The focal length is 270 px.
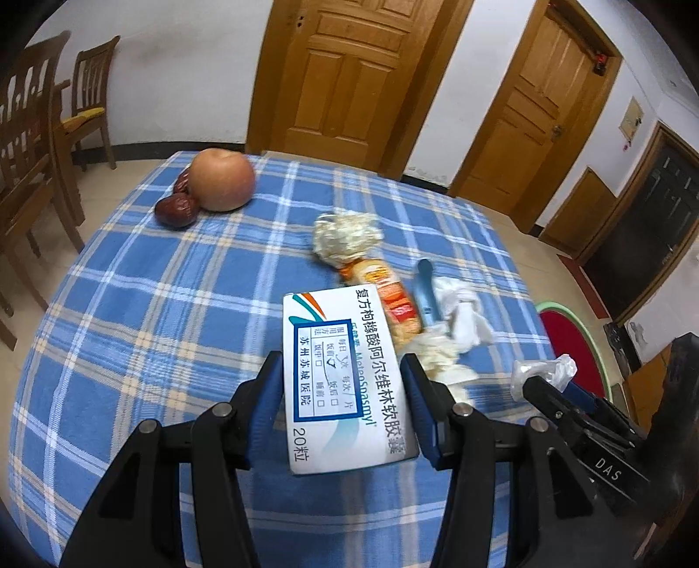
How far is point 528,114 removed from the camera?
1312mm

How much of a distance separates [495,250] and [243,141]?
1.498m

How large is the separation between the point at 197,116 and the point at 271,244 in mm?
1515

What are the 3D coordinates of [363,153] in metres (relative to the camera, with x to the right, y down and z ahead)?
(0.118, -0.912, 1.646)

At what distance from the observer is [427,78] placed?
108.2 centimetres

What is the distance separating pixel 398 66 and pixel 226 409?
1791mm

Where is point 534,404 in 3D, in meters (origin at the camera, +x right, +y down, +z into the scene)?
(0.127, 0.078, 0.136)

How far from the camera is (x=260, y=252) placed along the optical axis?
0.773 ft

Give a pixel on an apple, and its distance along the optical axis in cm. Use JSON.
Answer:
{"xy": [223, 179], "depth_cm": 22.4}

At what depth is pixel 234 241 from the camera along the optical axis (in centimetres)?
23.6

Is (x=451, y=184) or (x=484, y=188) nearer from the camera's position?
(x=451, y=184)

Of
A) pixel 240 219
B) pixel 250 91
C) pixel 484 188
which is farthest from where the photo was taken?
pixel 484 188

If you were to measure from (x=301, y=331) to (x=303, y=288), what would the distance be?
107 millimetres

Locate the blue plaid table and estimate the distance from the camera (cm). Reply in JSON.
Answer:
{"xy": [174, 284], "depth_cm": 18.9}

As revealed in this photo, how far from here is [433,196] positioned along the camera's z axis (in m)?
0.408

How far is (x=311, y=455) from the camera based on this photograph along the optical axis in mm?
84

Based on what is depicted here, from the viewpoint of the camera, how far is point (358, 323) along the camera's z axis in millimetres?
120

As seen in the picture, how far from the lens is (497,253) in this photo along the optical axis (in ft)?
1.156

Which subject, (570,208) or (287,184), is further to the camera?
(570,208)
